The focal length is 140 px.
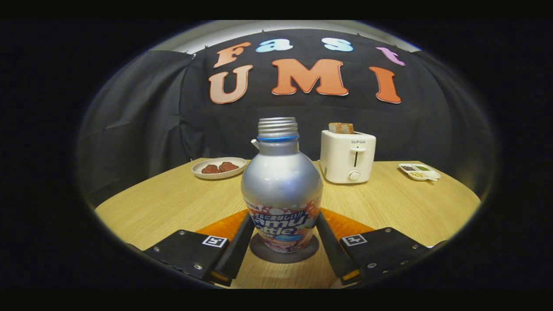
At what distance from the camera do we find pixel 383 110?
0.567m

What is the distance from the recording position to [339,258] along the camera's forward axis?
0.191ft

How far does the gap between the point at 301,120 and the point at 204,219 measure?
67.7 centimetres

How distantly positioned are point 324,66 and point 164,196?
0.957 meters

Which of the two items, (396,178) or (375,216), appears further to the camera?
(396,178)

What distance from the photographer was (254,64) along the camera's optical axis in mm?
709

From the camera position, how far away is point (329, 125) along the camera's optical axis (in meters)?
0.514

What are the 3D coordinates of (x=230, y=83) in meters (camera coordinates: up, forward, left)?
(0.539, 0.797, 0.300)

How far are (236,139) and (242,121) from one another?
0.469 ft

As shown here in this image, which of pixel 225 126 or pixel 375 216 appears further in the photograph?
pixel 225 126

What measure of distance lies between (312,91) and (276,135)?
707 mm

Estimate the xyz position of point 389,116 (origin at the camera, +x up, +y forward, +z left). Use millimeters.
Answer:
(246, 563, -599)

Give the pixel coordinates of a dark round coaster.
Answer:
[283, 254]

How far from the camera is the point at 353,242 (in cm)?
6.3

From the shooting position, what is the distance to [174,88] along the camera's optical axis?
0.823 m

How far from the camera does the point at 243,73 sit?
747 millimetres

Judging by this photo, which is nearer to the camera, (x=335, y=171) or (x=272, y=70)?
(x=335, y=171)

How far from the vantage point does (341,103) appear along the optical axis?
639 mm
